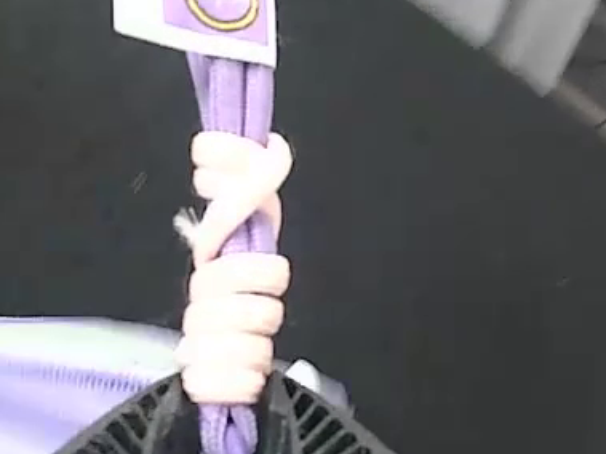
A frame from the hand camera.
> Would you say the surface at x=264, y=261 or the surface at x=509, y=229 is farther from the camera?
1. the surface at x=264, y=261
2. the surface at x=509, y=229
2
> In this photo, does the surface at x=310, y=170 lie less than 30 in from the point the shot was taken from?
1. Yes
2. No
1
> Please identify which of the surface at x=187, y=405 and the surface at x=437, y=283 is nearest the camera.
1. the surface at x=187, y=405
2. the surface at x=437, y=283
1
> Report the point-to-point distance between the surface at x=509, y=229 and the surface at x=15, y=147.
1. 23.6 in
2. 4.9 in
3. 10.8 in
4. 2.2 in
3
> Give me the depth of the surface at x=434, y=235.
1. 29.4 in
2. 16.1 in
2
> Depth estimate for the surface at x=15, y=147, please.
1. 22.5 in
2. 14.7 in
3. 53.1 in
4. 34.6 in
2
